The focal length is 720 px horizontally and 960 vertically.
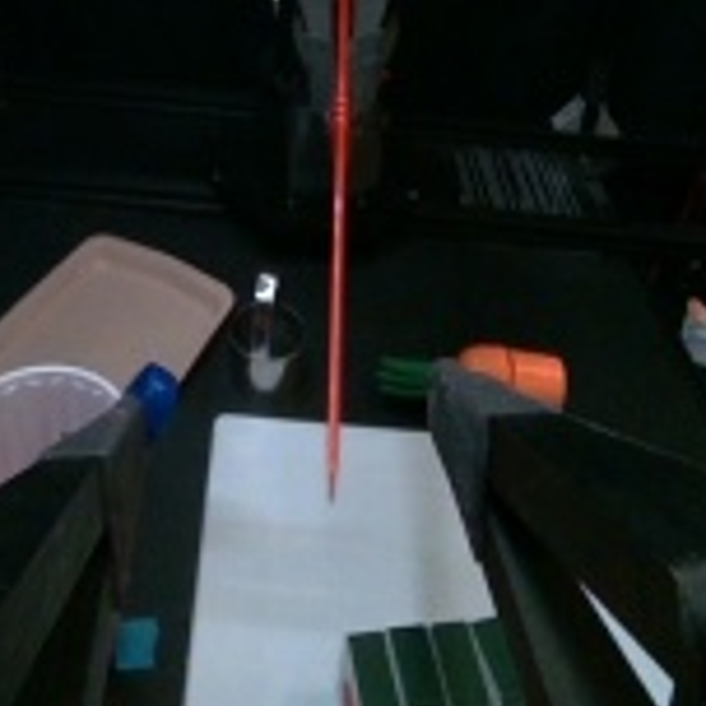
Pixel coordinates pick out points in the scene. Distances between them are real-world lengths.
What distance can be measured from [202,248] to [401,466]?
272 millimetres

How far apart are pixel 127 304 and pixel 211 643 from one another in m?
0.278

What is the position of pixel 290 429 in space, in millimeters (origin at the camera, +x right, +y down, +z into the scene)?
(-49, 43, 549)

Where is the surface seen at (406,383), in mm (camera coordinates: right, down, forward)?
(41, 17, 582)

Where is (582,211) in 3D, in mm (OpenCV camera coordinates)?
(251, -118, 810)

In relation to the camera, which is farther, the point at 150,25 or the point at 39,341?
the point at 150,25

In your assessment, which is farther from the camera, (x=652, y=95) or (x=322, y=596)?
(x=652, y=95)

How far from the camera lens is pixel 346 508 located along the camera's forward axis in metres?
0.509

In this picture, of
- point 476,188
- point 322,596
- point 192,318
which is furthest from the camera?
point 476,188

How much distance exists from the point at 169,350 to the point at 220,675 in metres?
0.232

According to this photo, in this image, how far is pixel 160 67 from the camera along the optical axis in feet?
2.803

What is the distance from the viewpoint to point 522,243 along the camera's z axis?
30.31 inches

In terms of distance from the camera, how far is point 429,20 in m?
0.839

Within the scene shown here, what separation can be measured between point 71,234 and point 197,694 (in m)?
0.412

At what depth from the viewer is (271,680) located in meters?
0.414

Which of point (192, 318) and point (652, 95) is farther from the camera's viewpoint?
point (652, 95)

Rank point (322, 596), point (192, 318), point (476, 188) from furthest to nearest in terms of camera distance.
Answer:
point (476, 188), point (192, 318), point (322, 596)

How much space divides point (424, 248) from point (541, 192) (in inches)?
6.59

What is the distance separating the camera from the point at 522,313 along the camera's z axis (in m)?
0.697

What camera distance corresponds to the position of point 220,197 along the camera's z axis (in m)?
0.734

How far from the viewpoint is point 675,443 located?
60.4cm

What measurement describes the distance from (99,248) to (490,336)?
0.367m

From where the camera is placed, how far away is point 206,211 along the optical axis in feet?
2.384
